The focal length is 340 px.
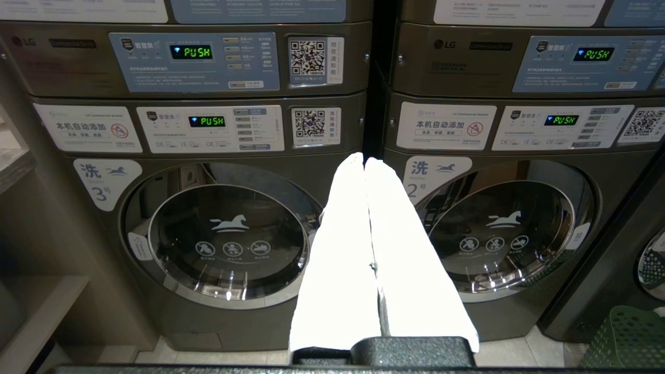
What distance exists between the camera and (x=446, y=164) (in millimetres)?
775

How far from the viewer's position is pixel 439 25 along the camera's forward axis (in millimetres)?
591

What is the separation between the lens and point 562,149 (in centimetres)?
75.6

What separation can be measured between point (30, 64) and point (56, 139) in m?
0.16

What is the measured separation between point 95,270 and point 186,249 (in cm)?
29.2

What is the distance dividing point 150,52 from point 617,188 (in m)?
1.11

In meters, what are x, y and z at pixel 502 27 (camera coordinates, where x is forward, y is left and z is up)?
(0.591, -0.300, 0.285)

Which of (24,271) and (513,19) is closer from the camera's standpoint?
(513,19)

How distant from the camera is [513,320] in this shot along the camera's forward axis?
1225mm

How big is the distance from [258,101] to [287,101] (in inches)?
2.16

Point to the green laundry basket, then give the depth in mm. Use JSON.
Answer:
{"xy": [626, 338], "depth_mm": 1039}

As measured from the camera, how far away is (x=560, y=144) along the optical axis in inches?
29.41

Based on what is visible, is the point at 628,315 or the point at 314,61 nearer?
the point at 314,61

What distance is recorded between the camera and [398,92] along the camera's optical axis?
691 mm

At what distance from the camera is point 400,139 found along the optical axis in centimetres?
74.3

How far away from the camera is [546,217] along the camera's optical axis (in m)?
0.93

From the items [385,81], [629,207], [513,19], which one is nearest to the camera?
[513,19]

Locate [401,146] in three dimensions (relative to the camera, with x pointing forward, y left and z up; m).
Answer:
(0.752, -0.155, 0.099)
